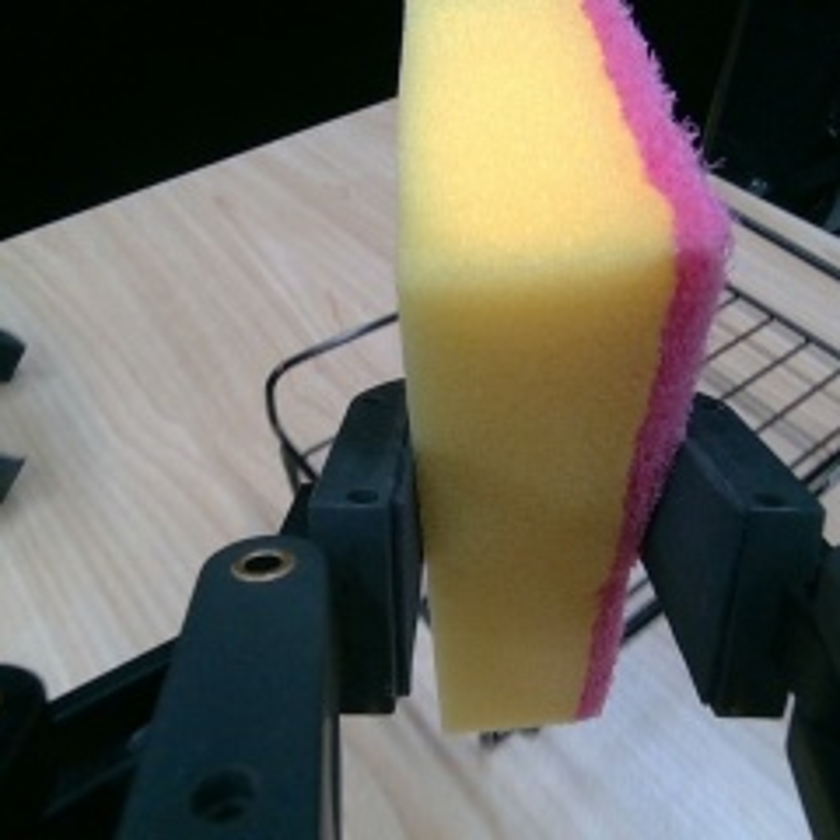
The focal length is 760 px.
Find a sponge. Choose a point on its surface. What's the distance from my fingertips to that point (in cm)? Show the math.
Where the fingertips would meet: pixel (531, 464), depth ≈ 11.2 cm
Sponge: pixel (561, 211), depth ≈ 5.7 cm
Ahead = object depth - fingertip depth = 5.7 - 11.2 = -5.5 cm
Right of the fingertips ≈ -0.2 cm
Down from the fingertips ≈ -2.2 cm
Distance = sqrt(ahead^2 + right^2 + down^2) = sqrt((-5.5)^2 + (-0.2)^2 + (-2.2)^2) = 5.9 cm
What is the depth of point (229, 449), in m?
0.309
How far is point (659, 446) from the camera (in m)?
0.073
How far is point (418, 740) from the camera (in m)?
0.230
